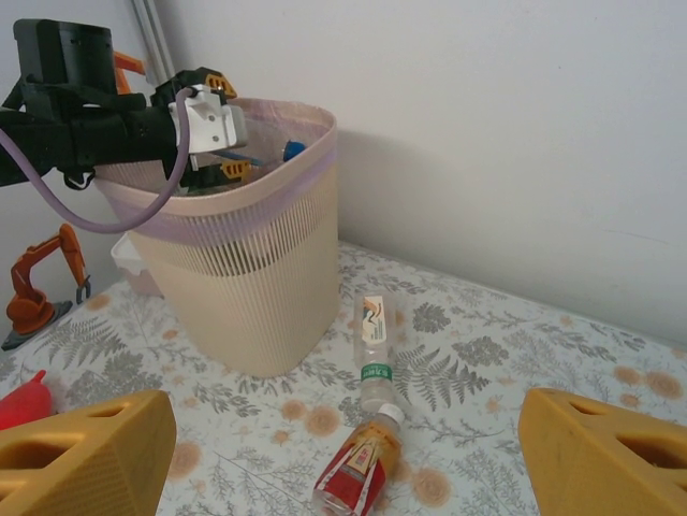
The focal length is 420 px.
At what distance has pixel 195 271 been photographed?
1.497 feet

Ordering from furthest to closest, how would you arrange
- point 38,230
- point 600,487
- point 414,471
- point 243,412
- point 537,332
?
1. point 38,230
2. point 537,332
3. point 243,412
4. point 414,471
5. point 600,487

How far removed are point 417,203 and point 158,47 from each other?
555mm

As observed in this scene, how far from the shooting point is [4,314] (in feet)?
2.299

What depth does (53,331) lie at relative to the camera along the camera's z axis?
0.685 m

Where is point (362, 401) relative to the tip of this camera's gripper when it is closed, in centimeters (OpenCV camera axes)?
(2.1, 14.1, 42.0)

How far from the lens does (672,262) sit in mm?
570

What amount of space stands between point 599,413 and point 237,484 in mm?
484

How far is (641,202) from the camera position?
1.800ft

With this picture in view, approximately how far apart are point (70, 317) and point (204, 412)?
13.31 inches

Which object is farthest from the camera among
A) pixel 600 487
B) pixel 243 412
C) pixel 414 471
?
pixel 243 412

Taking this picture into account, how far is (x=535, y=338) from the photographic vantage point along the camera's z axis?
60.1 centimetres

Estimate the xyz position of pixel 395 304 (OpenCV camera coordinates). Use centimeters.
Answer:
(8.1, 7.6, 67.5)

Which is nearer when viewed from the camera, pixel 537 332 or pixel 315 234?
pixel 315 234

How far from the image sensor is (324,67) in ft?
2.263

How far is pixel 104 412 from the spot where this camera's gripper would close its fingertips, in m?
0.049

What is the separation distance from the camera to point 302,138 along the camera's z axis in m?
0.580

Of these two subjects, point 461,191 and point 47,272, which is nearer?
point 461,191

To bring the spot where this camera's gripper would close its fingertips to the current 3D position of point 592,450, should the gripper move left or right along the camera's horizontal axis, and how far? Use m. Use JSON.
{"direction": "right", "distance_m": 0.040}

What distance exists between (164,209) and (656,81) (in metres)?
0.548

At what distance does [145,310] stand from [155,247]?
29.3 centimetres

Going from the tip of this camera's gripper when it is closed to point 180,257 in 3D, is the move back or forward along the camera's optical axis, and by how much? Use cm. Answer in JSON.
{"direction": "forward", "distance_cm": 35.8}

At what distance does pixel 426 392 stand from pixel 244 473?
0.242m

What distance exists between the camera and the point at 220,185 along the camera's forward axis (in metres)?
0.491

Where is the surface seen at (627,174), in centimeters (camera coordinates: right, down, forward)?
(36.5, -10.6, 54.0)

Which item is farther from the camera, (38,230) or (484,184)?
(38,230)

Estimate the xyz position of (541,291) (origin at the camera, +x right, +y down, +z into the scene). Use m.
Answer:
(0.330, 0.058, 0.706)
